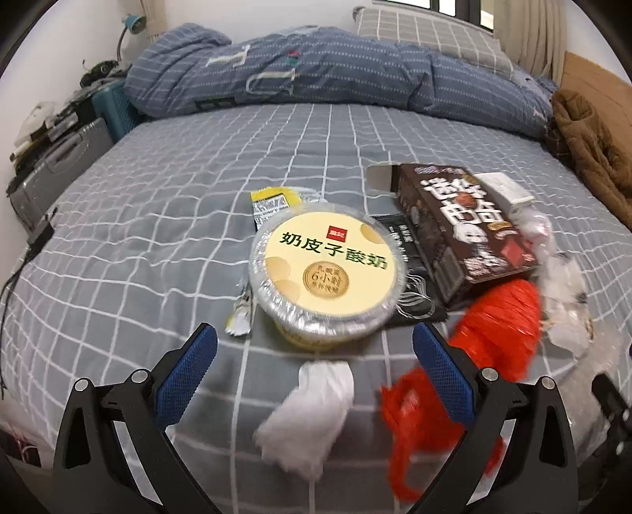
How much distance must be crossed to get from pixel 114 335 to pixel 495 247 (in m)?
0.33

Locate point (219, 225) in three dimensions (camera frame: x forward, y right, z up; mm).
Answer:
(240, -99, 36)

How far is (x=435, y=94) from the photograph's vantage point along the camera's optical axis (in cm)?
51.4

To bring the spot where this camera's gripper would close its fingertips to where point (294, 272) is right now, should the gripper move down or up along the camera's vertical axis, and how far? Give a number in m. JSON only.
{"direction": "up", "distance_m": 0.029}

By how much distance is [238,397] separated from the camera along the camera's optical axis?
0.426ft

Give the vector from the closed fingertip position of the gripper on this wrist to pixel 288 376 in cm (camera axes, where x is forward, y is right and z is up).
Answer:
(1.4, -1.6, -4.0)

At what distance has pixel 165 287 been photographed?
185 millimetres

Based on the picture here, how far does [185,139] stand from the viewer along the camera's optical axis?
0.48 meters

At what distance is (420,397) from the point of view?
9.4 centimetres

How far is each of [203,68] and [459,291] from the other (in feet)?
2.89

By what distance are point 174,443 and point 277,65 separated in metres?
0.79

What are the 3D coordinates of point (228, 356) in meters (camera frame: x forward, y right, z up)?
(0.148, -0.057, -0.065)

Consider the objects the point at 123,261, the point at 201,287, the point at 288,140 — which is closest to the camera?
the point at 201,287

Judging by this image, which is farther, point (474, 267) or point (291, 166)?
point (291, 166)

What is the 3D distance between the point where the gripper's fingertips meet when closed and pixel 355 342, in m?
0.05

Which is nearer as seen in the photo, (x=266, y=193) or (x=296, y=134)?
(x=266, y=193)

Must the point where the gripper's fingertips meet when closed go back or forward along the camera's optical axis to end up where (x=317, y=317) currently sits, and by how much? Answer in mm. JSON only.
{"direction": "back", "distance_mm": 20}

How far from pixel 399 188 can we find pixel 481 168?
260mm

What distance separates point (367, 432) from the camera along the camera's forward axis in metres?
0.12

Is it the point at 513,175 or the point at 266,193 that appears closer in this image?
the point at 266,193

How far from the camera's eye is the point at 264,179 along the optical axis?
0.979 ft

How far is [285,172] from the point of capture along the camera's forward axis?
1.012 feet

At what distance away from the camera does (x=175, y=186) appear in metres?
0.31

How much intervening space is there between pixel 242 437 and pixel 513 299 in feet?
0.62

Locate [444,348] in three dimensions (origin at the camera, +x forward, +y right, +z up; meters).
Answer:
(0.083, 0.052, -0.035)

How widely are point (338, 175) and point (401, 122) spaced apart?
0.35 m

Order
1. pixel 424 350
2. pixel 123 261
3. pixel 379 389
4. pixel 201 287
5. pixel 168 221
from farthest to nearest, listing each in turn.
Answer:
pixel 168 221 → pixel 123 261 → pixel 201 287 → pixel 379 389 → pixel 424 350
